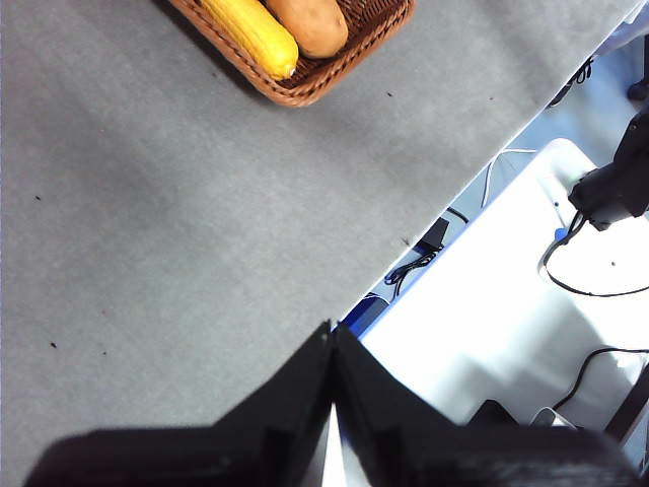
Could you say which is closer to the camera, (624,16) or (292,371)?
(292,371)

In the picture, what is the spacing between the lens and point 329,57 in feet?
1.53

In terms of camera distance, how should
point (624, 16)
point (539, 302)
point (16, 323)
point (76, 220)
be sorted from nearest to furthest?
point (16, 323), point (76, 220), point (539, 302), point (624, 16)

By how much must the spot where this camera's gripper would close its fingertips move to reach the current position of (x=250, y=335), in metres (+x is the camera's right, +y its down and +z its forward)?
(-0.071, 0.053, 0.270)

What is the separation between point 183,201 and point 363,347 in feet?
1.12

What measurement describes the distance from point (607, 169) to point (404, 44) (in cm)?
25.4

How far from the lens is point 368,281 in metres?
0.44

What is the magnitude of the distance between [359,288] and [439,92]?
24.2 cm

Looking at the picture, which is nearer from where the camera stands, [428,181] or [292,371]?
[292,371]

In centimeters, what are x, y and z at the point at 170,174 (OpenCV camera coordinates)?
(-14.5, -6.3, 41.6)

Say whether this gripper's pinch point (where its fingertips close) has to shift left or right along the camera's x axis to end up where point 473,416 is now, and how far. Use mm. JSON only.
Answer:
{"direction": "right", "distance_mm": 136}

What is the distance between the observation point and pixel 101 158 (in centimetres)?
40.5

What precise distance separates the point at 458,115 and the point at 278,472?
50.3 cm

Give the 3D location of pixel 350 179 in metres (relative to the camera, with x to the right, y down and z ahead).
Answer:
(0.018, -0.065, 0.461)

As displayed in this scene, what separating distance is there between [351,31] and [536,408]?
433 millimetres

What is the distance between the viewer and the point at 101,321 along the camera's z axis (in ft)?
1.23

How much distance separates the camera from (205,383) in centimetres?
38.4

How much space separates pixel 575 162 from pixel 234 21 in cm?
40.3

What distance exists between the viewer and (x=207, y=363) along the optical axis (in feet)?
1.27

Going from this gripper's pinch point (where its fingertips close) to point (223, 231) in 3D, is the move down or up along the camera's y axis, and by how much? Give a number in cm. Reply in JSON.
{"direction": "up", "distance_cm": 3.8}

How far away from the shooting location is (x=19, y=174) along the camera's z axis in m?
0.39

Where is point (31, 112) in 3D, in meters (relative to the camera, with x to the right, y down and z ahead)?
(-0.260, -0.114, 0.400)

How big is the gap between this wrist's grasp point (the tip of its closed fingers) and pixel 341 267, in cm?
30.5

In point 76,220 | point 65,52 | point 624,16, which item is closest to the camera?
point 76,220

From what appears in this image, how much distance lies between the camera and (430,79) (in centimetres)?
51.3

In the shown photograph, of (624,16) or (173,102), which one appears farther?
(624,16)

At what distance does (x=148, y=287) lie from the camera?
1.280 ft
